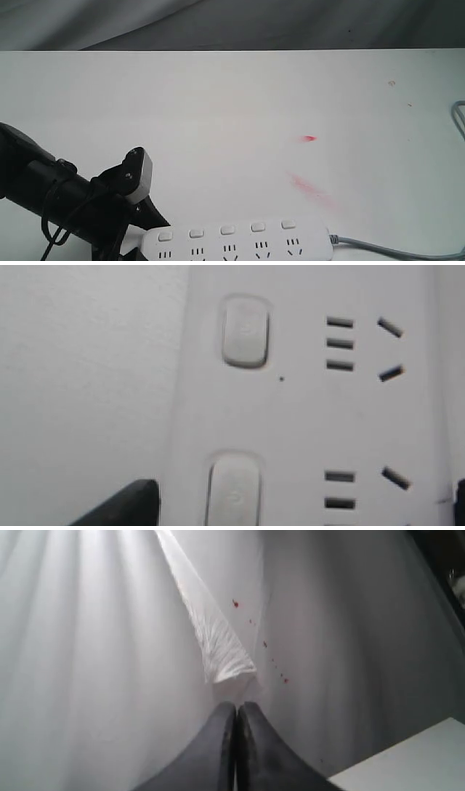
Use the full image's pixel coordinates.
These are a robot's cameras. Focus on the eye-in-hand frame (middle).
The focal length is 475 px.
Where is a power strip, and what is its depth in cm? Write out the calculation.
Position in the image: (306, 419)
Edge pixels: (171, 427), (446, 427)
Size in pixels = 446 - 171 = 275 px
True size: about 7.0 cm
Depth = focal length * true size / size in pixels = 475 * 7.0 / 275 = 12.1 cm
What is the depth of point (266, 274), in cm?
12.7
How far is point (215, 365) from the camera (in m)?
0.117
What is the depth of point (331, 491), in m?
0.112
